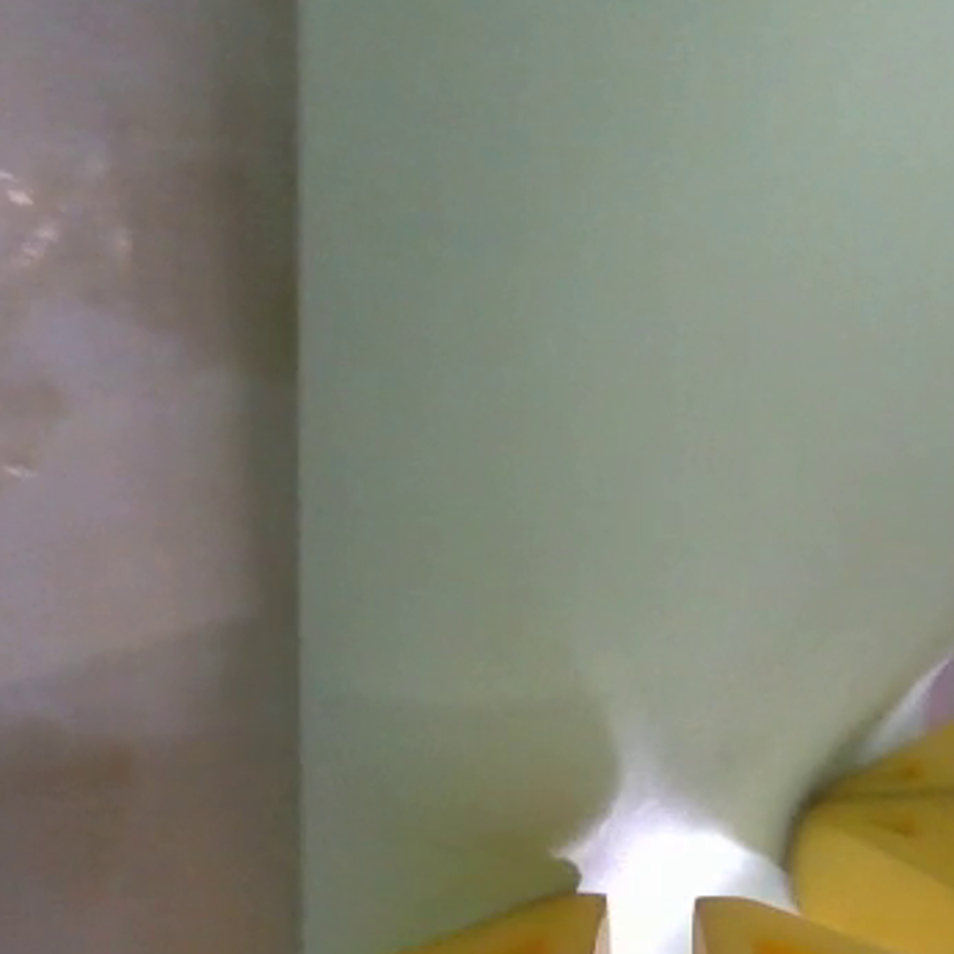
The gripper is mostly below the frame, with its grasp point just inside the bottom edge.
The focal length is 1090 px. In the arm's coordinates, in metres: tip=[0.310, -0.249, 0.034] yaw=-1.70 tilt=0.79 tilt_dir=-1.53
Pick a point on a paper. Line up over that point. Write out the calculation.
Paper: at (745, 293)
Going straight down, the gripper lands at: (518, 855)
Gap right in the image ≈ 0.027 m
Gap up in the image ≈ 0.052 m
Image right, in the arm's axes = (cos(yaw), sin(yaw)) = (cos(-1.70), sin(-1.70)) = (-0.129, -0.992)
Image up, in the arm's axes = (-sin(yaw), cos(yaw)) = (0.992, -0.129)
Move = gap right × image right + gap up × image up = 0.027 × (-0.129, -0.992) + 0.052 × (0.992, -0.129) = (0.048, -0.033) m
New position = tip + move = (0.310, -0.249) + (0.048, -0.033) = (0.358, -0.282) m
Length of the move = √(0.048² + (-0.033)²) = 0.058 m
Lined up before moving (within 0.02 m)? 0.058 ≥ 0.02, so no
